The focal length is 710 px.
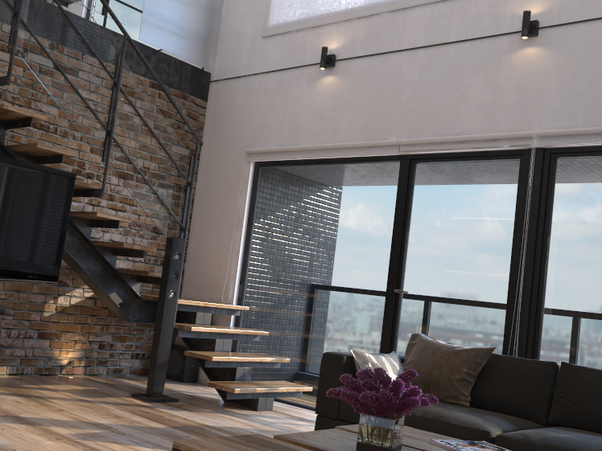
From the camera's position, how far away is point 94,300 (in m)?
6.02

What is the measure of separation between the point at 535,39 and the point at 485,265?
157 centimetres

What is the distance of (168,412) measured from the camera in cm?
474

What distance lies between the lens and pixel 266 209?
6331 millimetres

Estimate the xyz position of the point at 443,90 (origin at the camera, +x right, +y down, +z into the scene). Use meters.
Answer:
(1.05, -0.99, 5.30)

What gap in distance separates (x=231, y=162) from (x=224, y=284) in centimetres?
114

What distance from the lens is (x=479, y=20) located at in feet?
17.1

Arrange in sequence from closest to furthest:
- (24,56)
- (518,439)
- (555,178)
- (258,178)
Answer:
(518,439), (24,56), (555,178), (258,178)

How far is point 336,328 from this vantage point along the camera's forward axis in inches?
223

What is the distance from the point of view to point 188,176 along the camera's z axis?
552 cm

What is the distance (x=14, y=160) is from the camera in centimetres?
441

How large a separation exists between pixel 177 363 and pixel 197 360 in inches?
27.3

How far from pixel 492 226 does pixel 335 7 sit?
2394 mm

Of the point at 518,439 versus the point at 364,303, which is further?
the point at 364,303

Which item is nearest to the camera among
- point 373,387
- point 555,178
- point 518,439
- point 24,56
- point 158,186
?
point 373,387

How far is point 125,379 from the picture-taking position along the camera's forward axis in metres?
6.07

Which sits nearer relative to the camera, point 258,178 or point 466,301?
point 466,301

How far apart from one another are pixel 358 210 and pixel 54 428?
2866 mm

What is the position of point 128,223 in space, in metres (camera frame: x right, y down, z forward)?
(-1.53, -0.01, 6.27)

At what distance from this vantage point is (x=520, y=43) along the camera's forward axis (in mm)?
4980

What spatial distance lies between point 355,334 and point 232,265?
4.70 feet

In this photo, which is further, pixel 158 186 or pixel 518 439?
pixel 158 186

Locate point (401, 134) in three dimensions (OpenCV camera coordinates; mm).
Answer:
(762, -693, 5478)
